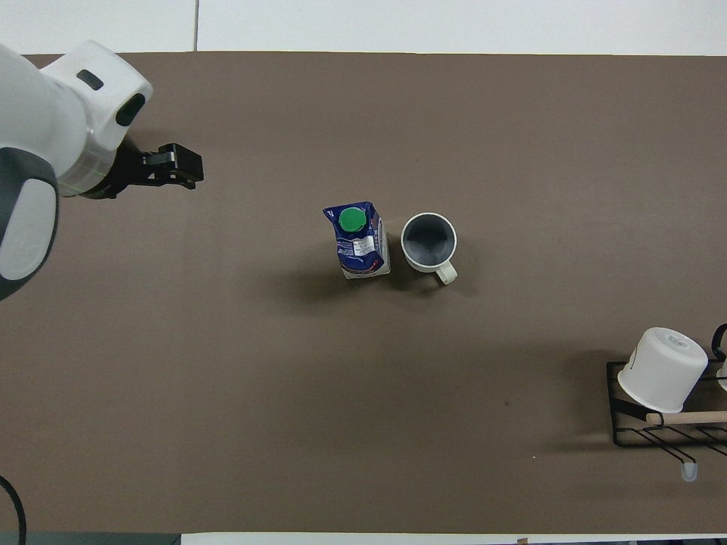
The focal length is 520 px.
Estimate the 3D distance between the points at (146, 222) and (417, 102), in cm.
49.8
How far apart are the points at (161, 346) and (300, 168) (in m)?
0.368
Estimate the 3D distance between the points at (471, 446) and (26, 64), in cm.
72.6
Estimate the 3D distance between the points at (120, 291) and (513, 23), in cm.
80.8
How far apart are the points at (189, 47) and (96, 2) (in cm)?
19.4
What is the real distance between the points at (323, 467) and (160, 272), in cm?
41.3
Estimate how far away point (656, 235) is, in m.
0.857
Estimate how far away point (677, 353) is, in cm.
68.6
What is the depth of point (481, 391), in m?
0.837
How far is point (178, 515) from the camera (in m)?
0.807
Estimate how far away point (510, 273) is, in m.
0.853
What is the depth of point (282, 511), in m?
0.816
